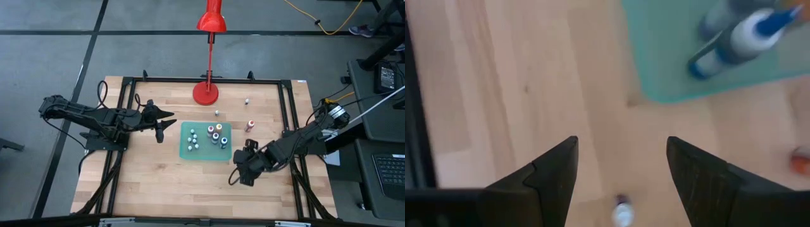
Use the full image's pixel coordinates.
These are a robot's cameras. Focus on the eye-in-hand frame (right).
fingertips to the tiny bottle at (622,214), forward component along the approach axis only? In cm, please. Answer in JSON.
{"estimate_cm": 6.1}
